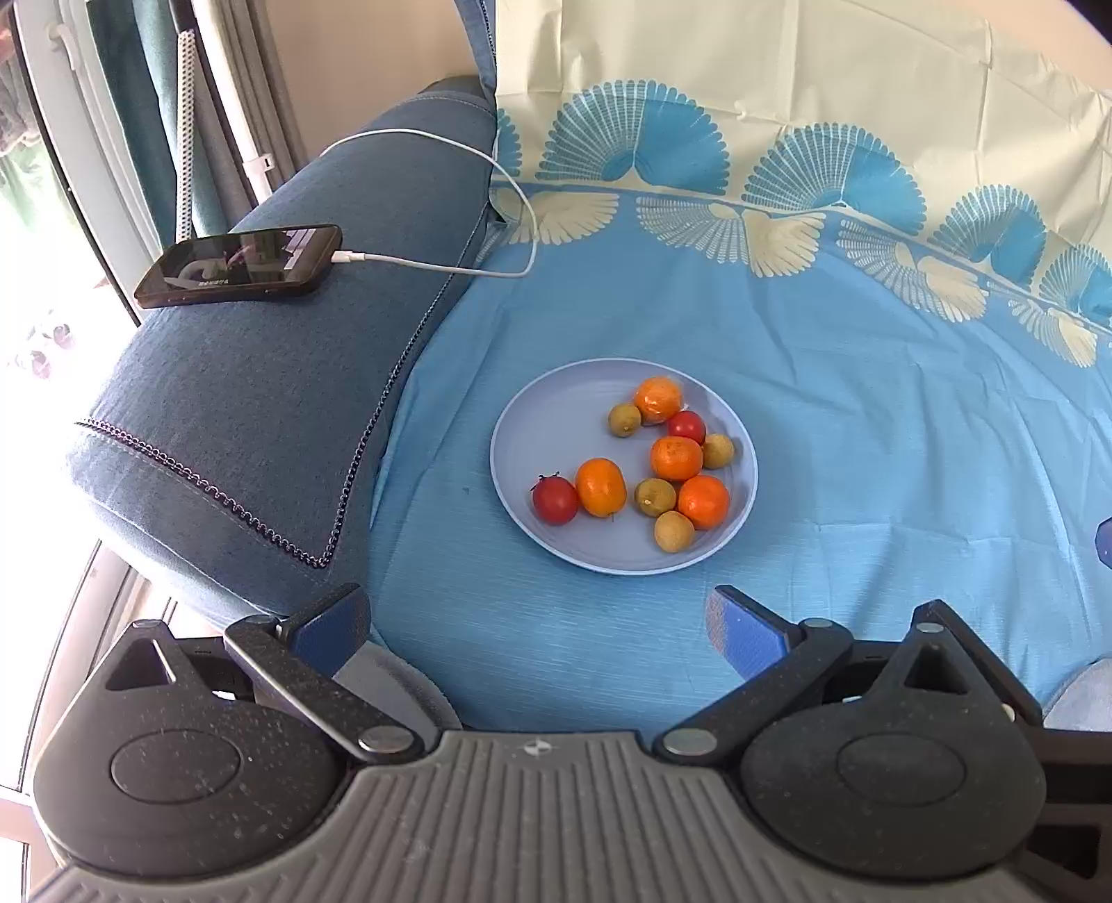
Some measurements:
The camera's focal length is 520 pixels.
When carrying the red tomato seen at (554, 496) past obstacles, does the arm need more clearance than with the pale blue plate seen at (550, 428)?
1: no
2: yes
1: no
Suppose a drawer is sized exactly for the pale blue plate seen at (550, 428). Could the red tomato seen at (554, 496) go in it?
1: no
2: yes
2: yes
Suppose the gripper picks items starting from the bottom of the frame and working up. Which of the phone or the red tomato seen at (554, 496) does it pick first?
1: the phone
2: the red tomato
2: the red tomato
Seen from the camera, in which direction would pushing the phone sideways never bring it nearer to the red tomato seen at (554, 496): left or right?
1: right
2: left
2: left
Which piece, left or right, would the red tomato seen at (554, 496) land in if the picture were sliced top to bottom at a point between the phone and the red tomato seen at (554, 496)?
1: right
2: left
1: right
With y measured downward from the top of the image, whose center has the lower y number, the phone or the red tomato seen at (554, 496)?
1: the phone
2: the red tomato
1: the phone
